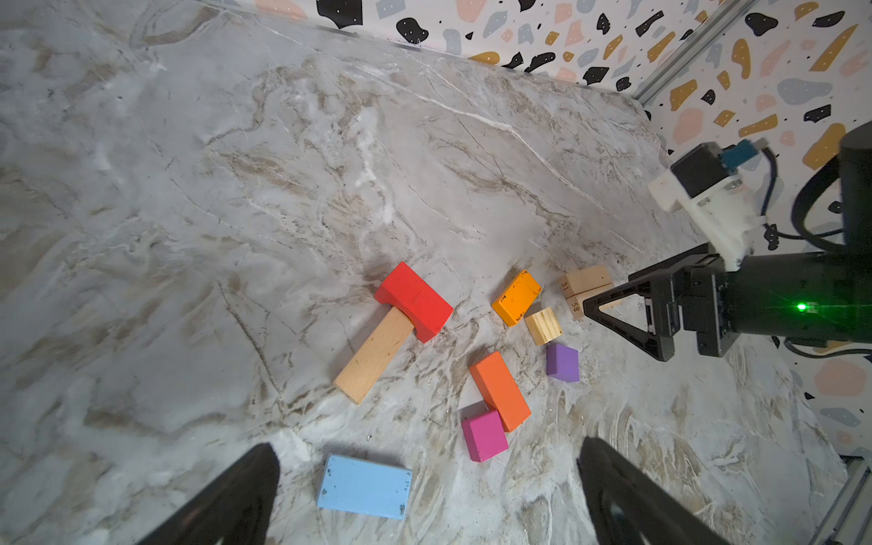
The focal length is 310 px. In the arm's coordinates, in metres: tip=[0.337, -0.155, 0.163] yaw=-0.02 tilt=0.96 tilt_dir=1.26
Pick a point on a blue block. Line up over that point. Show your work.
Blue block: at (364, 487)
Where the gripper would land: (348, 450)
Error right in the image: about 0.011 m
Error up in the image: about -0.020 m
Image right, in the arm's axes = (cos(yaw), sin(yaw)) = (cos(-0.02), sin(-0.02)) = (1.000, -0.020)
Image up, in the arm's axes = (-sin(yaw), cos(yaw)) = (0.020, 1.000)
Move = error right * image right + error up * image up = 0.011 * (1.000, -0.020) + (-0.020) * (0.020, 1.000) = (0.011, -0.020) m
New position = tip + move = (0.337, -0.155) + (0.011, -0.020) = (0.348, -0.175) m
Distance to move = sqrt(0.011^2 + (-0.020)^2) = 0.023 m
Already lined up (within 0.02 m)? 0.023 >= 0.02, so no
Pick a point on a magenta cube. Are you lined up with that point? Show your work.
Magenta cube: at (483, 428)
Where the gripper would land: (348, 450)
Error right in the image: about 0.107 m
Error up in the image: about 0.014 m
Image right, in the arm's axes = (cos(yaw), sin(yaw)) = (cos(-0.02), sin(-0.02)) = (1.000, -0.020)
Image up, in the arm's axes = (-sin(yaw), cos(yaw)) = (0.020, 1.000)
Move = error right * image right + error up * image up = 0.107 * (1.000, -0.020) + 0.014 * (0.020, 1.000) = (0.107, 0.012) m
New position = tip + move = (0.337, -0.155) + (0.107, 0.012) = (0.444, -0.143) m
Distance to move = sqrt(0.107^2 + 0.012^2) = 0.108 m
Lined up (within 0.02 m)? 0.108 >= 0.02, so no
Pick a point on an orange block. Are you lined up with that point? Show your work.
Orange block: at (497, 387)
Where the gripper would land: (348, 450)
Error right in the image: about 0.124 m
Error up in the image: about 0.045 m
Image right, in the arm's axes = (cos(yaw), sin(yaw)) = (cos(-0.02), sin(-0.02)) = (1.000, -0.020)
Image up, in the arm's axes = (-sin(yaw), cos(yaw)) = (0.020, 1.000)
Move = error right * image right + error up * image up = 0.124 * (1.000, -0.020) + 0.045 * (0.020, 1.000) = (0.125, 0.043) m
New position = tip + move = (0.337, -0.155) + (0.125, 0.043) = (0.462, -0.112) m
Distance to move = sqrt(0.125^2 + 0.043^2) = 0.132 m
Lined up (within 0.02 m)? 0.132 >= 0.02, so no
